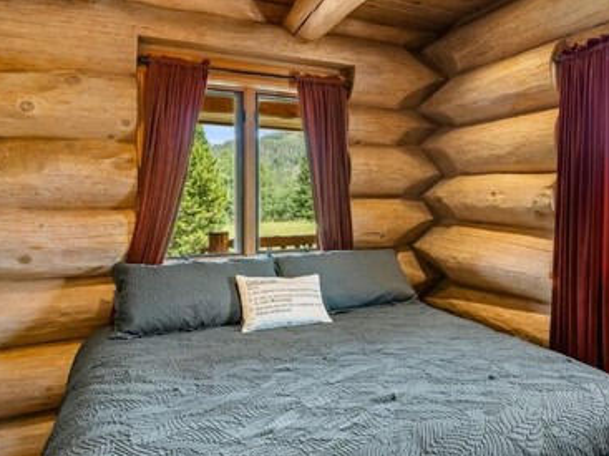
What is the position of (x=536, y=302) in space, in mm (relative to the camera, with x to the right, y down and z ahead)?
(1393, 447, 2845)

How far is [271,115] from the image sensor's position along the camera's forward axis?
3624mm

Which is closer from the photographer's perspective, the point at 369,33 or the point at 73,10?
the point at 73,10

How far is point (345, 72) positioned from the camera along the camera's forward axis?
12.1 feet

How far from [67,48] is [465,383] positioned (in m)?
2.75

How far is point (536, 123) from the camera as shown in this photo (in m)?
2.78

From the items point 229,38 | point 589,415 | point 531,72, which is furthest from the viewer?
point 229,38

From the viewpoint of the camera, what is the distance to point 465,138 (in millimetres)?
3400

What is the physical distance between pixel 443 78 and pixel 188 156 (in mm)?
2052

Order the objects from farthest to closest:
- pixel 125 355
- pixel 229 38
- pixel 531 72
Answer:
1. pixel 229 38
2. pixel 531 72
3. pixel 125 355

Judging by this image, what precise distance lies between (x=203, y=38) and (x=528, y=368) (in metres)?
2.68

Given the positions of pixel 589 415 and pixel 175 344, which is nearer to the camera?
pixel 589 415

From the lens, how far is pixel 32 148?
2995 mm

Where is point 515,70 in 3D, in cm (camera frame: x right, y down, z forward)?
(131, -98, 289)

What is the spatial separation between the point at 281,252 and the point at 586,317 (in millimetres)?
2064

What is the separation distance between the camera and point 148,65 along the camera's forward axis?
3.20m

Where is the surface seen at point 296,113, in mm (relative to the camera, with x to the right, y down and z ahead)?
(-47, -850, 3668)

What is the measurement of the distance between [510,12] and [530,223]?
4.48 feet

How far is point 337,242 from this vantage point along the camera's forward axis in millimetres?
3593

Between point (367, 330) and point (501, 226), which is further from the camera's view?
point (501, 226)

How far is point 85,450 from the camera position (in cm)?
155

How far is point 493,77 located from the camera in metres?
3.08

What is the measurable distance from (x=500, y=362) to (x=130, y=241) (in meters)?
2.19
